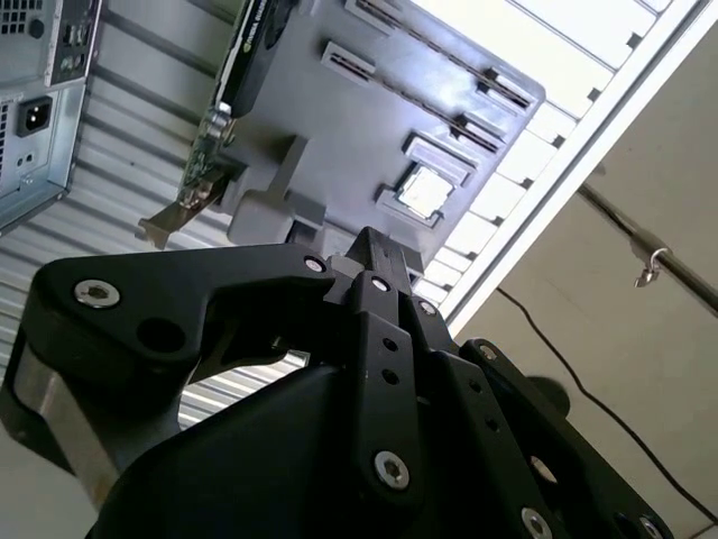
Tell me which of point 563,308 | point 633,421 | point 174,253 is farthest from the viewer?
point 633,421

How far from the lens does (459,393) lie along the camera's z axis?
0.087 metres

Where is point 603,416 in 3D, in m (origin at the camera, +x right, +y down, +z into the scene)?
(0.945, 0.569, 1.696)

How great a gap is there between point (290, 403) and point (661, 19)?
1.230 feet

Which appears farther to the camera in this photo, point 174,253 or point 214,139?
point 214,139

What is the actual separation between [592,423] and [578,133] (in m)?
1.716

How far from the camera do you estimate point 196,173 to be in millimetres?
296

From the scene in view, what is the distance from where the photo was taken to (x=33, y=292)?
6.6 cm

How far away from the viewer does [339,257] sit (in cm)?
13.3

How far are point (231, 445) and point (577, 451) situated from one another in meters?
0.071

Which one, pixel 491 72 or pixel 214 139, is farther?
pixel 491 72

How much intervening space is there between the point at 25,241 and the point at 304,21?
31.8 centimetres

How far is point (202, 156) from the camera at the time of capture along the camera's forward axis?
290mm

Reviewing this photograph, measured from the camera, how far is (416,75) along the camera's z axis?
0.317 m

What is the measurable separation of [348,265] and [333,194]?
0.241 m

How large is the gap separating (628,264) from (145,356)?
1536 millimetres

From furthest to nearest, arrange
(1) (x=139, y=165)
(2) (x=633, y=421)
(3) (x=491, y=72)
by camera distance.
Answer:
(2) (x=633, y=421)
(1) (x=139, y=165)
(3) (x=491, y=72)

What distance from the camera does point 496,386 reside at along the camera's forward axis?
10.8cm

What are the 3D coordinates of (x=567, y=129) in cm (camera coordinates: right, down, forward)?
(16.3, -10.8, 34.3)

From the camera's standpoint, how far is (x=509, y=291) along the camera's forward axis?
138.9cm

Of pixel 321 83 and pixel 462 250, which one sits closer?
pixel 321 83

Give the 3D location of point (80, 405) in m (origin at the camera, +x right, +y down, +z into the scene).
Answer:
(-0.040, 0.020, 0.064)

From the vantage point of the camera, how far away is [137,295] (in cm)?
7.3
